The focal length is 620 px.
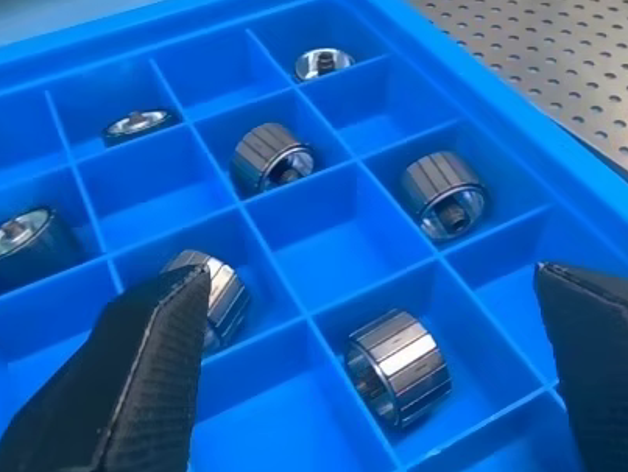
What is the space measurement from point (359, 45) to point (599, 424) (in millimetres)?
259

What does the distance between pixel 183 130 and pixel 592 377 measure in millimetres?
217

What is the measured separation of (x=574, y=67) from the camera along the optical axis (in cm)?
35.8

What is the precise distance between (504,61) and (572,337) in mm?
309

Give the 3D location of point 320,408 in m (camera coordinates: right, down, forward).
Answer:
(0.002, 0.060, 0.213)

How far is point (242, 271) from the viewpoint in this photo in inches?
9.84

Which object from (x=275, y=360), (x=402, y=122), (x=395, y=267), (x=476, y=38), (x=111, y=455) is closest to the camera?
(x=111, y=455)

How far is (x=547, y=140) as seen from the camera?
22.8 centimetres

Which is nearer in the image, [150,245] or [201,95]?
[150,245]

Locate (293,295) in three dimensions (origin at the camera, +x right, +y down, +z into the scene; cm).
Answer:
(-0.7, 2.1, 21.4)

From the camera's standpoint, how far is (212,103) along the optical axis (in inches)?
12.24

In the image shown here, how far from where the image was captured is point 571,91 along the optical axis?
0.34 m

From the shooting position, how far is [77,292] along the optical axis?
221 millimetres

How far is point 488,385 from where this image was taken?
0.697 ft

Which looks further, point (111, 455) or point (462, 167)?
point (462, 167)

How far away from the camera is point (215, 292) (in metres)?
0.22

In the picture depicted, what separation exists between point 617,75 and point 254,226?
0.25 meters

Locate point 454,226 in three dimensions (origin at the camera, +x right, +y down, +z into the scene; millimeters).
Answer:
(57, -4, 250)

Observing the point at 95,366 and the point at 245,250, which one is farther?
the point at 245,250

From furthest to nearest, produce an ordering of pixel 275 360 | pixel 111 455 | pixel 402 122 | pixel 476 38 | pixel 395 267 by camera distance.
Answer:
pixel 476 38, pixel 402 122, pixel 395 267, pixel 275 360, pixel 111 455

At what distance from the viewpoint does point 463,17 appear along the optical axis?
0.40 meters

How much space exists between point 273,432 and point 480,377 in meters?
0.07

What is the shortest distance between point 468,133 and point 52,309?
0.593ft
